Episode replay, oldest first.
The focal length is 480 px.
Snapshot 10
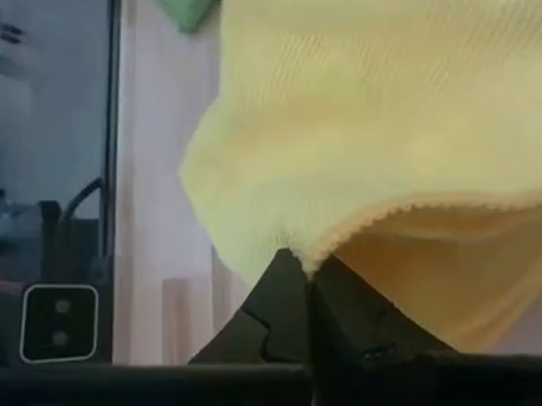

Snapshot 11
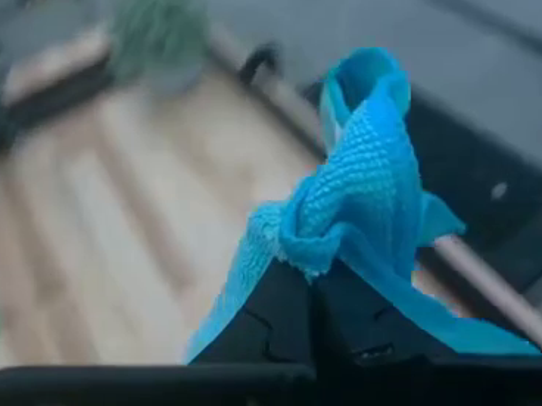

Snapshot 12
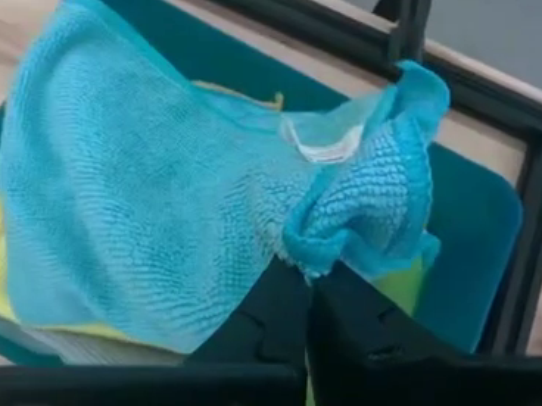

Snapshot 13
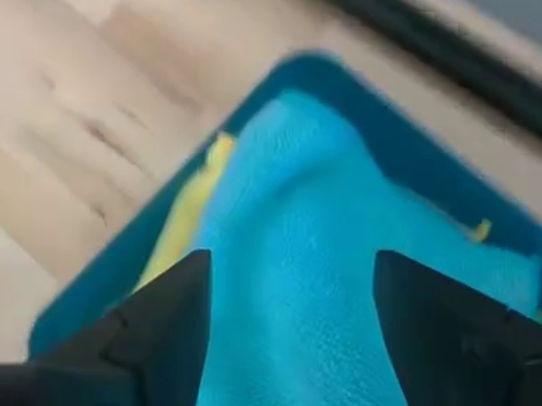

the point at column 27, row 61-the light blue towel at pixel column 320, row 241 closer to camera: The light blue towel at pixel column 320, row 241
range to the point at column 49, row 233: 27.5 centimeters
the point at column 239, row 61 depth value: 28.4 centimeters
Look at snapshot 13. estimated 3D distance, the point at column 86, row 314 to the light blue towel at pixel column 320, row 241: 10.8 centimeters
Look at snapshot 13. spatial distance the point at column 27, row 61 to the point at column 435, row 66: 25.1 centimeters
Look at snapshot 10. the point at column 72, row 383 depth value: 3.5 centimeters
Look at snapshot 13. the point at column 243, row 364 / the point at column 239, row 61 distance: 18.1 centimeters
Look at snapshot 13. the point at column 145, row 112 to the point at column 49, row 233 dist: 9.1 centimeters
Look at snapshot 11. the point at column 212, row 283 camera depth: 51.0 centimeters
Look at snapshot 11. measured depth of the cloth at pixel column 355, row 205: 10.7 centimeters
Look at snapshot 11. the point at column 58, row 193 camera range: 61.5 centimeters
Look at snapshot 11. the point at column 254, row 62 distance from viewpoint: 66.9 centimeters
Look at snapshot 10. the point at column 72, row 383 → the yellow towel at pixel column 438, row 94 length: 10.8 centimeters
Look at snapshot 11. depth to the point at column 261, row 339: 6.5 centimeters
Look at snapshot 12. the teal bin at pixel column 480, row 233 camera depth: 25.8 centimeters
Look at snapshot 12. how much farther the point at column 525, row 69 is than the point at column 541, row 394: 135.4 centimeters
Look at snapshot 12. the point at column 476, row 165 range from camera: 25.2 centimeters
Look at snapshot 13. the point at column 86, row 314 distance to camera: 20.8 centimeters
